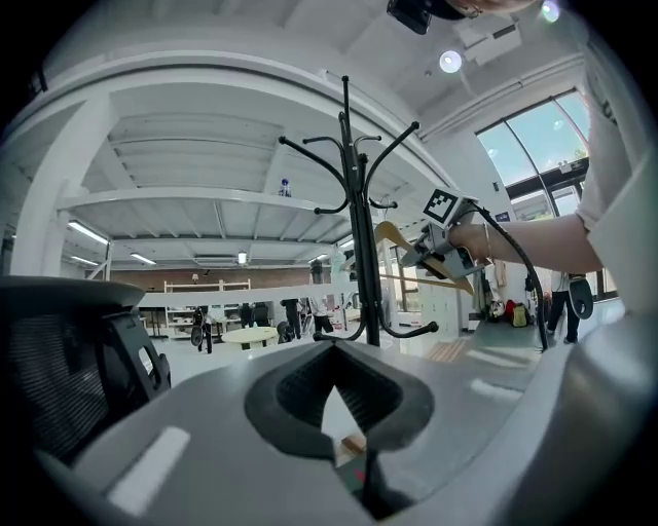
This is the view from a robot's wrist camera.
Q1. Is the rack at (359, 225) more remote from the camera than the spot at (194, 178)?
A1. Nope

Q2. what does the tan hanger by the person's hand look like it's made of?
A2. it looks like it's made of wood.

Q3. Next: the spot at (318, 135) or the spot at (404, 152), which is closer to the camera?
A3. The spot at (318, 135)

Q4. Based on this photo, what's the distance between the spot at (423, 266) and the rack at (359, 225)?
A4. 0.17 m

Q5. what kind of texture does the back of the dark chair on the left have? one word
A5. mesh

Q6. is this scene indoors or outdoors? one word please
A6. indoors

Q7. whats closer to the camera the spot at (419, 189) or the spot at (369, 335)
A7. The spot at (369, 335)

